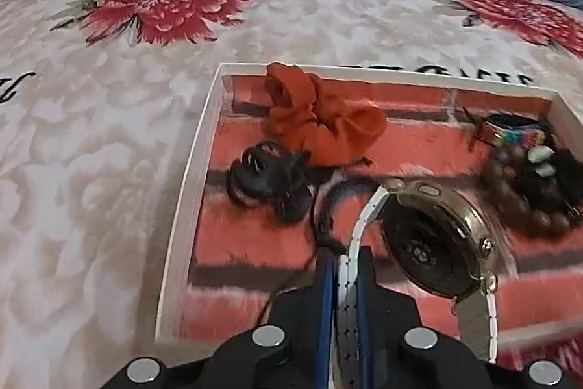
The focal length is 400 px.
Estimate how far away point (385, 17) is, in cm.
50.9
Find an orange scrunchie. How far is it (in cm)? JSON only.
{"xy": [309, 118], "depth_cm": 28.1}
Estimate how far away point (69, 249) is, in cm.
21.1
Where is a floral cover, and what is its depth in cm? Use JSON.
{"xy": [6, 159], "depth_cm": 25.6}
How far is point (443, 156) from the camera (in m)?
0.318
